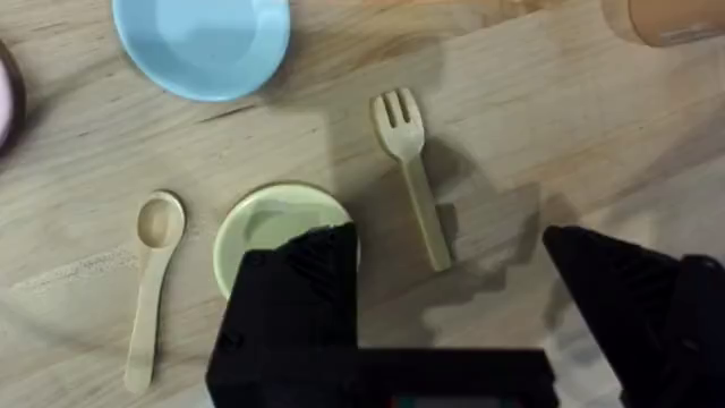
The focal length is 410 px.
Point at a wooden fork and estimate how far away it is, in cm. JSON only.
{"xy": [412, 196], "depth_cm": 24.8}
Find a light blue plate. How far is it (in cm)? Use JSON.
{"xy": [204, 39], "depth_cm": 20.3}
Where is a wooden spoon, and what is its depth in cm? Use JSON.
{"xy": [148, 286], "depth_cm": 21.8}
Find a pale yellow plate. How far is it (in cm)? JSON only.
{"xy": [272, 227], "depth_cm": 22.4}
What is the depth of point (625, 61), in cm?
27.0
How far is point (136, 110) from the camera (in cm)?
20.5
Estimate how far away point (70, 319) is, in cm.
21.4
